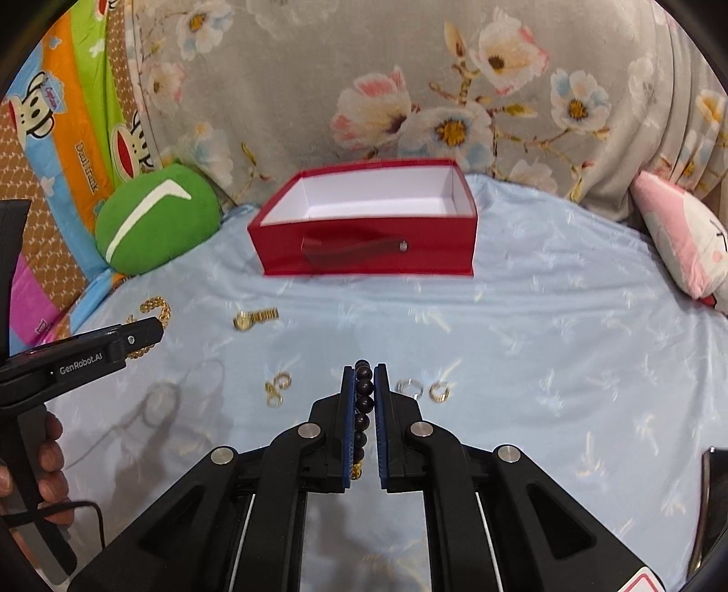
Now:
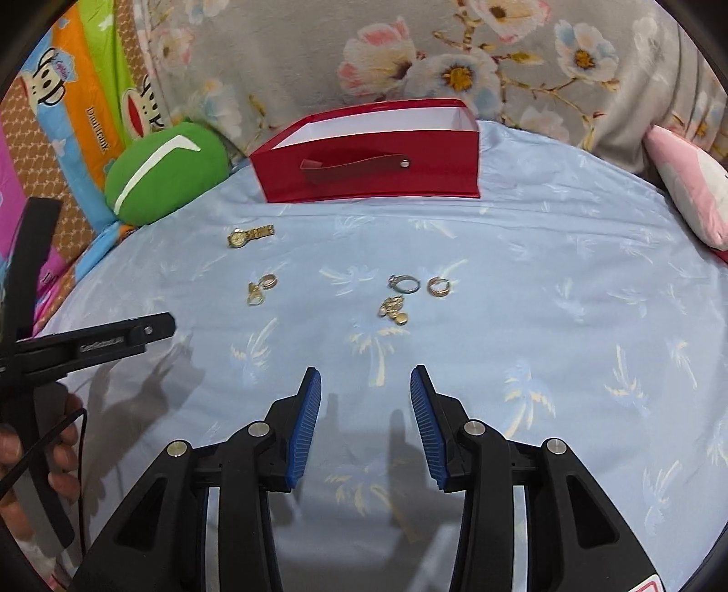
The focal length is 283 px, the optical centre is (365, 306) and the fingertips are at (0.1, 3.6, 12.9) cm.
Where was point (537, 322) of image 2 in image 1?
[520, 421]
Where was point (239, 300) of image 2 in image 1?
[258, 399]
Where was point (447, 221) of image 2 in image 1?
[444, 312]
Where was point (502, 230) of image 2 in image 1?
[494, 320]
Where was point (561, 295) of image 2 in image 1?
[544, 391]
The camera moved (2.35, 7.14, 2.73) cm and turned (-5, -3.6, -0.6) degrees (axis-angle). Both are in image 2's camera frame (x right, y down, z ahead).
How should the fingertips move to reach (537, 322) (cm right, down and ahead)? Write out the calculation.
Match in image 1: (520, 421)
Lens distortion: too large to triangulate
Estimated depth ≈ 17.4 cm
Right of the camera ≈ 12.2 cm
Down from the camera ≈ 1.2 cm
Offset = (right, down, depth) - fingertips = (12.2, 1.2, 17.4) - (0.1, 3.6, 12.9) = (12.1, -2.4, 4.5) cm
Would the fingertips close on that exact spot? no
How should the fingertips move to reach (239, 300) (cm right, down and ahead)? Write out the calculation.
Match in image 1: (258, 399)
Lens distortion: too large to triangulate
Estimated depth ≈ 23.8 cm
Right of the camera ≈ -11.5 cm
Down from the camera ≈ -0.5 cm
Offset = (right, down, depth) - fingertips = (-11.5, -0.5, 23.8) - (0.1, 3.6, 12.9) = (-11.6, -4.1, 10.9) cm
Would the fingertips close on that exact spot? no
